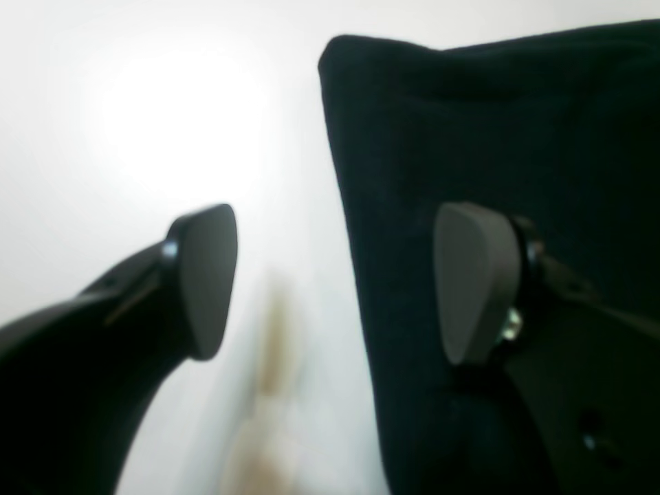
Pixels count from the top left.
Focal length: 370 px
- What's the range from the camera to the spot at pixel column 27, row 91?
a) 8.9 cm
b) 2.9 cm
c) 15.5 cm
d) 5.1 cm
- c
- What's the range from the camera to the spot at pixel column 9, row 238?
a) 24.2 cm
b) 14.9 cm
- b
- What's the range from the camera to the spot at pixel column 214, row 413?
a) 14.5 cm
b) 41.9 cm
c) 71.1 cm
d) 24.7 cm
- a
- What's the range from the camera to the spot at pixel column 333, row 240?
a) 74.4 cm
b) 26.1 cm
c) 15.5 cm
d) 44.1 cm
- c
